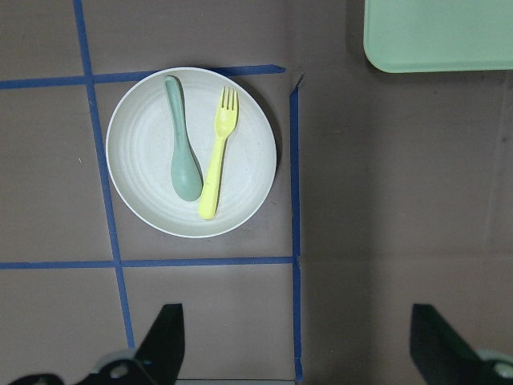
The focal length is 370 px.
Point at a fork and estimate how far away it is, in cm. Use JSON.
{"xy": [216, 165], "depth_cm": 44.9}
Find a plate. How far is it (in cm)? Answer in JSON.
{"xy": [137, 160], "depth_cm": 46.0}
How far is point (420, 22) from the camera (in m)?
0.40
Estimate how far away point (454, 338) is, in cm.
11.9
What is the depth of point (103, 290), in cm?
51.3
